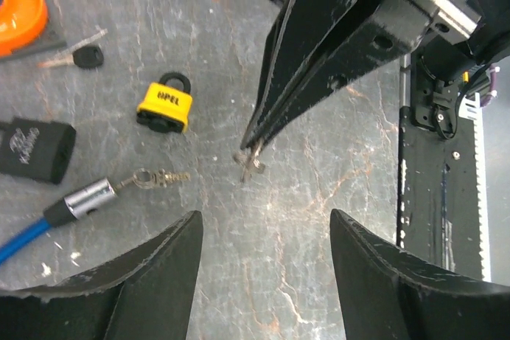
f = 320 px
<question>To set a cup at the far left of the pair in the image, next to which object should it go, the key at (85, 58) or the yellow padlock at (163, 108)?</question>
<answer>The key</answer>
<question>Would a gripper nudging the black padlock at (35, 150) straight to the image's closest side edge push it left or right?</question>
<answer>Left</answer>
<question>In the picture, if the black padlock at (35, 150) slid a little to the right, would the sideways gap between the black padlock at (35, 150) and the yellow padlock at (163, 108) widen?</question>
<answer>No</answer>
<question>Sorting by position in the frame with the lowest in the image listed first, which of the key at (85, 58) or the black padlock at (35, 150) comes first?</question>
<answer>The black padlock</answer>
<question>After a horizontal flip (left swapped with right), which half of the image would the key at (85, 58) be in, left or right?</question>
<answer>Right</answer>
